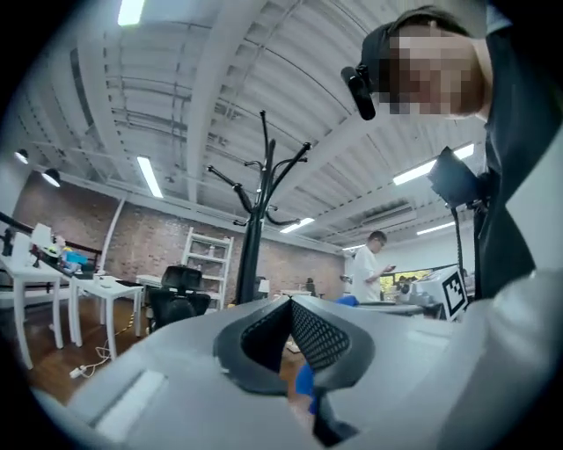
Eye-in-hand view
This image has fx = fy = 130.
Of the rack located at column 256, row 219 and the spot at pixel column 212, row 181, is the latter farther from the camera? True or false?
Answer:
True.
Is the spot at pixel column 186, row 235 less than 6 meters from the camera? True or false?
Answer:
True.
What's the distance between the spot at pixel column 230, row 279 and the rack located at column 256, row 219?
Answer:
Just about 347.5 centimeters.
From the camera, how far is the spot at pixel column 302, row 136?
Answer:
It's 160.6 centimeters away.
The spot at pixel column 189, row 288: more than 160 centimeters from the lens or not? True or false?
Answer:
False.
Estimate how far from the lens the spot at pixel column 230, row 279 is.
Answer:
The spot at pixel column 230, row 279 sits about 325.0 centimeters away.
